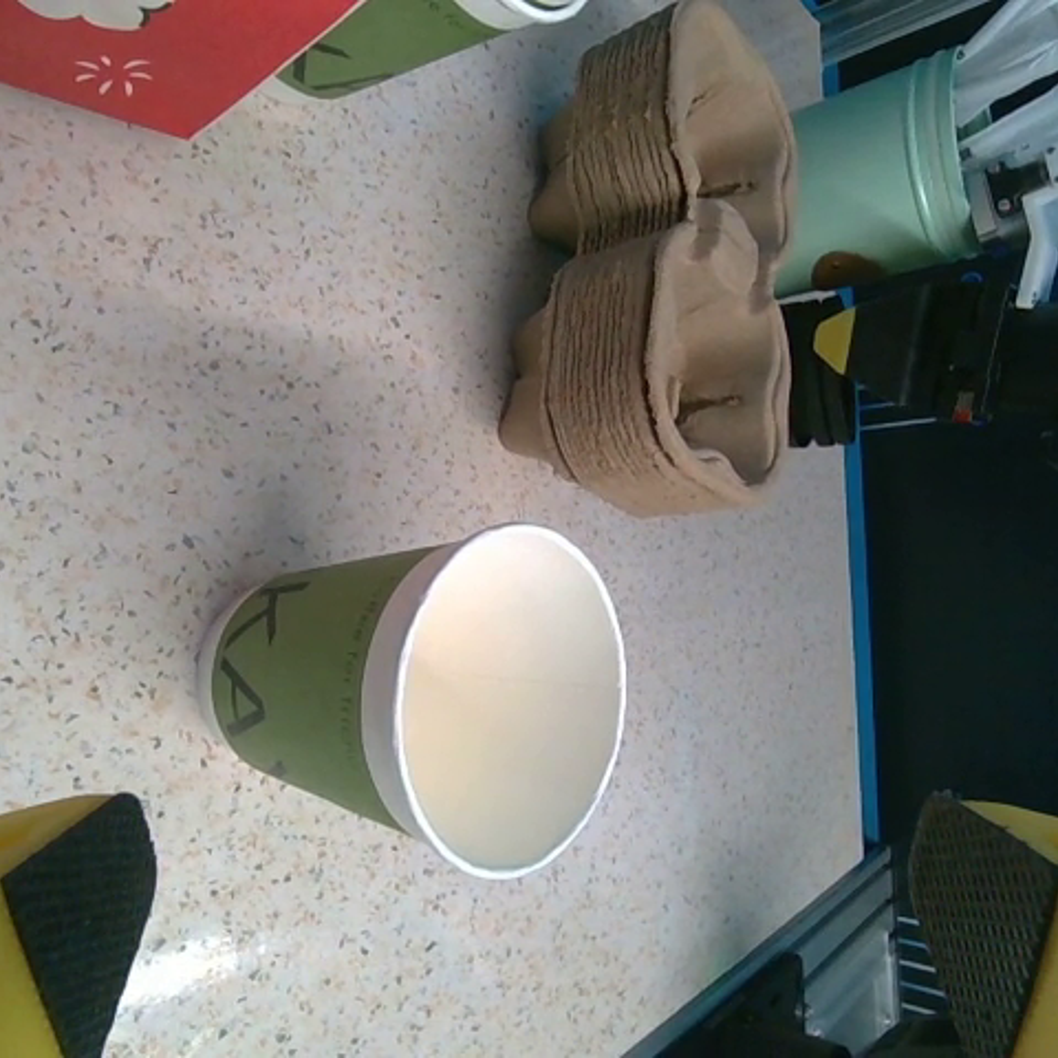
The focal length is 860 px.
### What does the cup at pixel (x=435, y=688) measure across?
roughly 7.7 centimeters

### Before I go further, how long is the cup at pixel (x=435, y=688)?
roughly 11.4 centimeters

